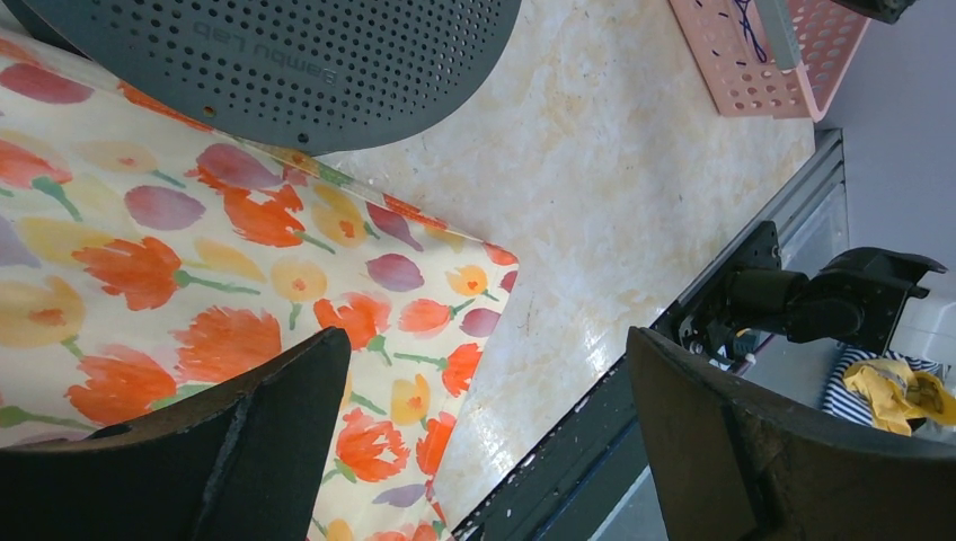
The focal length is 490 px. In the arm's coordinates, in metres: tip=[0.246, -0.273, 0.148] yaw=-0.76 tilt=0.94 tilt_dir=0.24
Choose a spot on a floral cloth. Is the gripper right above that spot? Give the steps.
Floral cloth: pixel (197, 247)
Where the gripper would land: (344, 286)
Gap right in the picture: about -0.062 m
Gap up in the picture: about 0.022 m
Picture right, in the arm's axes = (cos(yaw), sin(yaw)) = (cos(-0.76), sin(-0.76)) = (0.725, -0.689)
Picture up, in the arm's axes = (-sin(yaw), cos(yaw)) = (0.689, 0.725)
Move = gap right * picture right + gap up * picture up = -0.062 * (0.725, -0.689) + 0.022 * (0.689, 0.725) = (-0.030, 0.059) m
Target = tip + move = (0.246, -0.273) + (-0.030, 0.059) = (0.216, -0.214) m
Length of the move = sqrt((-0.030)^2 + 0.059^2) = 0.066 m
Lined up (within 0.02 m)? 0.066 >= 0.02, so no
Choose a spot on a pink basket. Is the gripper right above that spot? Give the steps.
Pink basket: pixel (754, 90)
Where the gripper would land: (344, 286)
Gap right in the picture: about 0.344 m
Gap up in the picture: about 0.141 m
Picture right, in the arm's axes = (cos(yaw), sin(yaw)) = (cos(-0.76), sin(-0.76)) = (0.725, -0.689)
Picture up, in the arm's axes = (-sin(yaw), cos(yaw)) = (0.689, 0.725)
Move = gap right * picture right + gap up * picture up = 0.344 * (0.725, -0.689) + 0.141 * (0.689, 0.725) = (0.347, -0.135) m
Target = tip + move = (0.246, -0.273) + (0.347, -0.135) = (0.593, -0.408) m
Length of the move = sqrt(0.347^2 + (-0.135)^2) = 0.372 m
Lined up (within 0.02 m)? 0.372 >= 0.02, so no
